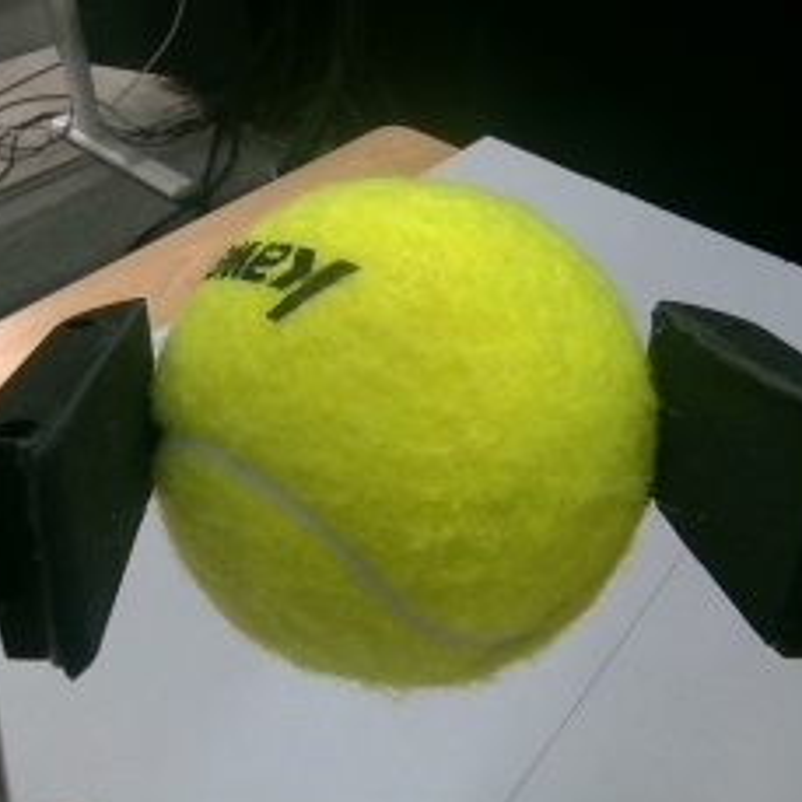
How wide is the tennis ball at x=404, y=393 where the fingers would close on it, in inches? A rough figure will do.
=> It measures about 2 in.
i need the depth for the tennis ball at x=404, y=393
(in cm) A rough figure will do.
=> 7 cm or so.
